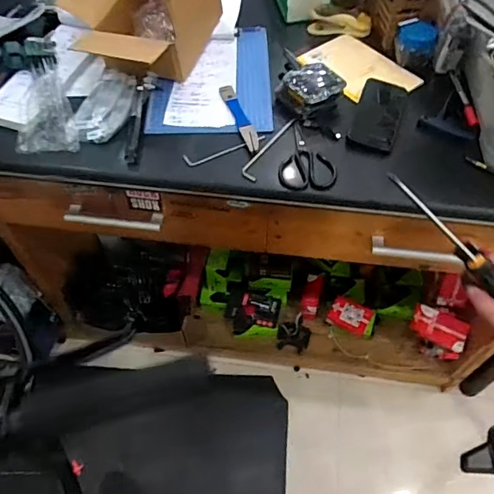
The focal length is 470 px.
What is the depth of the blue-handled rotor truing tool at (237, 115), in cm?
82.7
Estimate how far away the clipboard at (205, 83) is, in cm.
89.1
